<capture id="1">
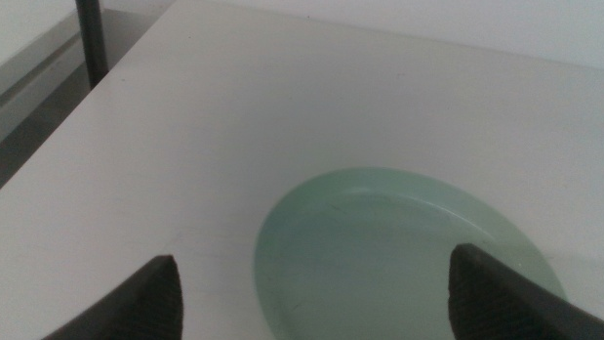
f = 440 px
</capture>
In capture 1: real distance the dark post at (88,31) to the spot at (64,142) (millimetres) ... 101
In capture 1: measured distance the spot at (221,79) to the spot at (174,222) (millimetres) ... 199
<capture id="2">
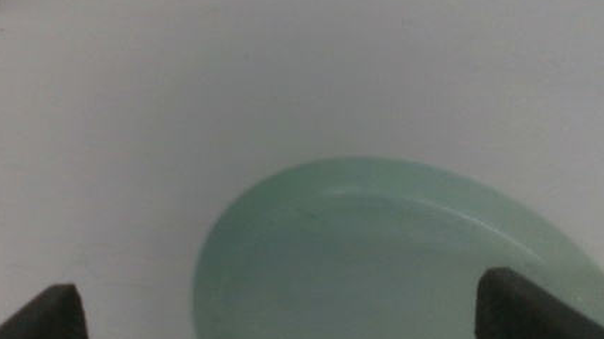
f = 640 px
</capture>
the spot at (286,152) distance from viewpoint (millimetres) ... 352
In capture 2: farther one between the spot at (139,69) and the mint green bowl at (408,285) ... spot at (139,69)
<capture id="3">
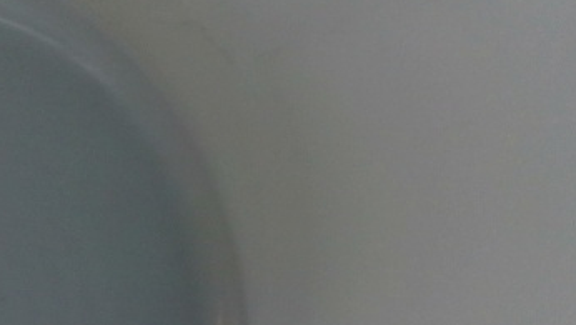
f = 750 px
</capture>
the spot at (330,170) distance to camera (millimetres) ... 185
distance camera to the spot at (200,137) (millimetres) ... 186
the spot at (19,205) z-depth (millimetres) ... 184
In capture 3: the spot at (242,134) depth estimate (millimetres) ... 186
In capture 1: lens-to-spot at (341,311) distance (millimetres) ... 248
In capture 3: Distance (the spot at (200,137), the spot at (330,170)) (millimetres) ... 33
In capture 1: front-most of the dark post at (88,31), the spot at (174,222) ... spot at (174,222)
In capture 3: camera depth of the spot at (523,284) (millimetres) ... 182
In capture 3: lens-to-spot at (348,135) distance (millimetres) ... 186
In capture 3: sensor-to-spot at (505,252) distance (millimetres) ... 183
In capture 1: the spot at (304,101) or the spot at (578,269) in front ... spot at (578,269)
